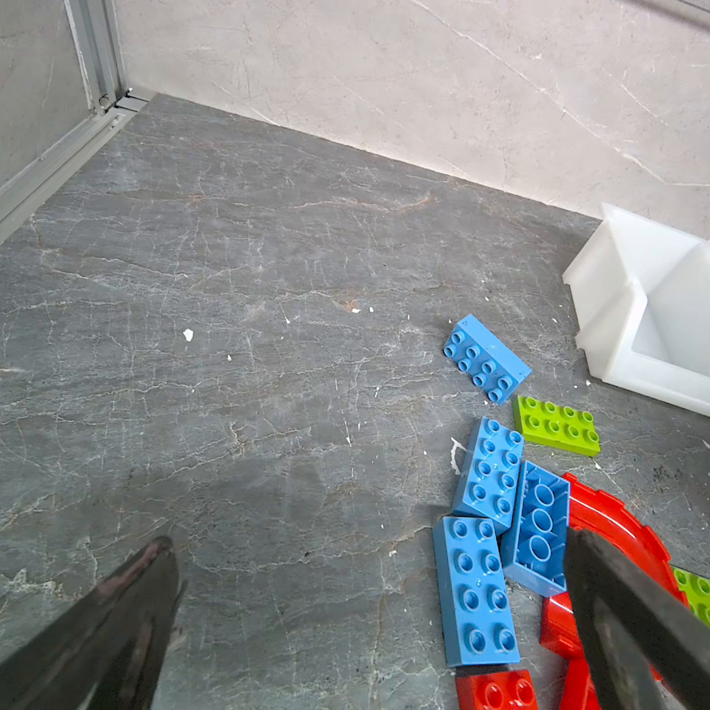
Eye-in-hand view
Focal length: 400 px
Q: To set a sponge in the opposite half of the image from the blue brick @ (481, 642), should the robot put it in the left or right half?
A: left
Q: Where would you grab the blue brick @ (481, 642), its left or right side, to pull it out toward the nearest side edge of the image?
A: right
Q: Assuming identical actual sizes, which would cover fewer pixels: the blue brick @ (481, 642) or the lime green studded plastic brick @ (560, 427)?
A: the lime green studded plastic brick
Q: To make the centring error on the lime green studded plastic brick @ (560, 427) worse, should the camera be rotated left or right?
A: left
